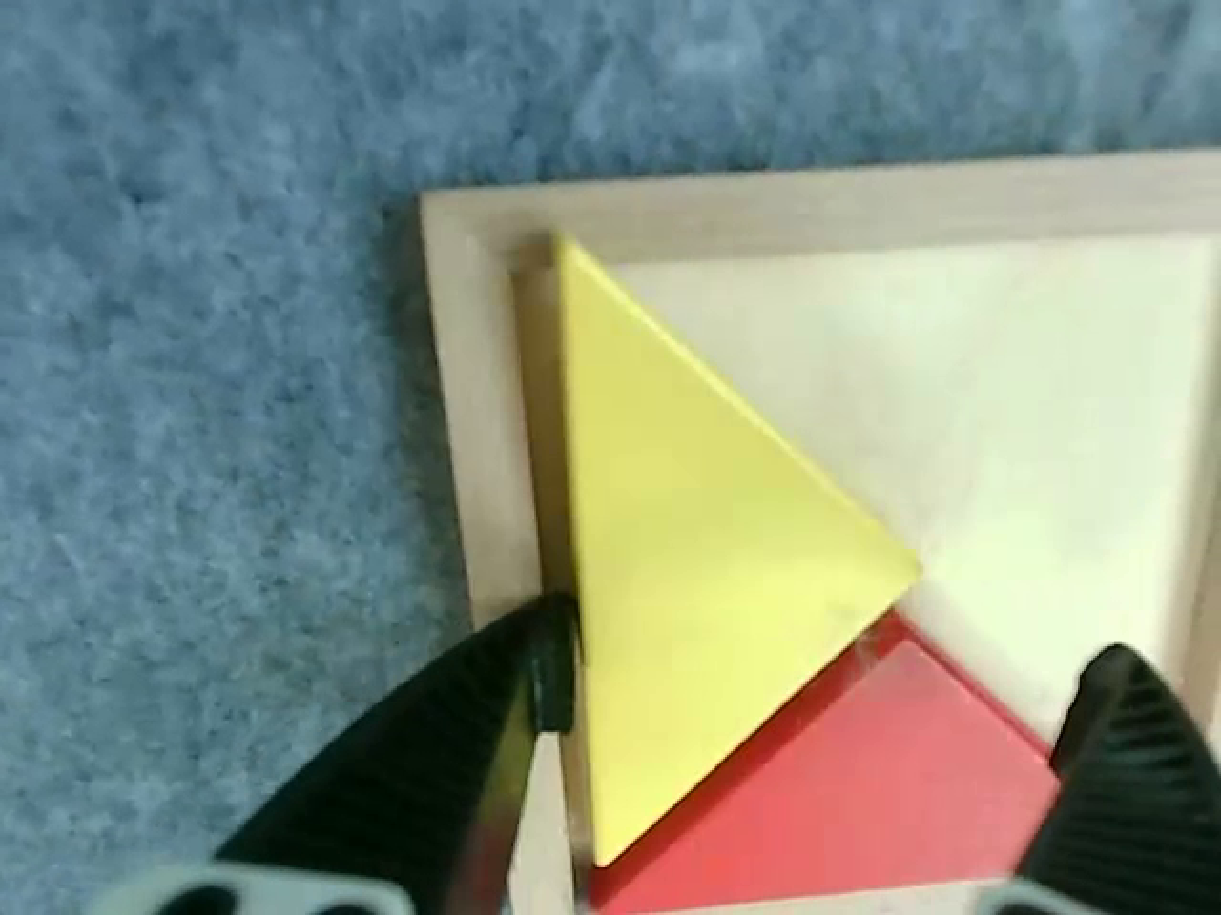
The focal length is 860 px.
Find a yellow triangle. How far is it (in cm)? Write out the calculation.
Location: (731, 570)
Endpoints: (574, 553), (886, 532)
Apparent size = √((886 − 574)² + (553 − 532)²) = 313 px
Physical size ≈ 4.2 cm
Depth = focal length × physical size ÷ apparent size = 860 × 4.2 ÷ 313 = 11.5 cm
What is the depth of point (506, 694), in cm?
10.0
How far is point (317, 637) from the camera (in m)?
0.12
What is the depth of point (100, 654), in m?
0.12
